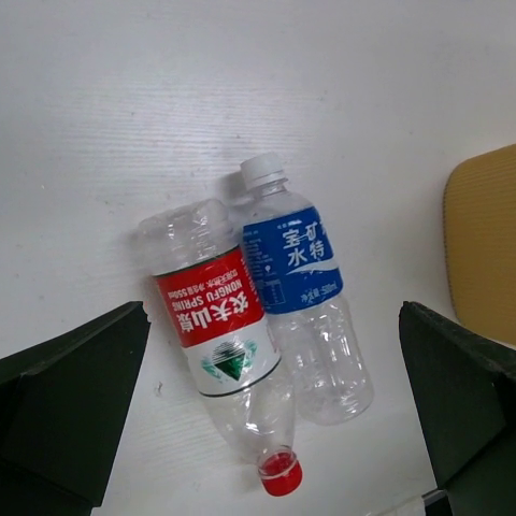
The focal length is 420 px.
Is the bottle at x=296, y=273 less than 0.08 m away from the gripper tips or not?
no

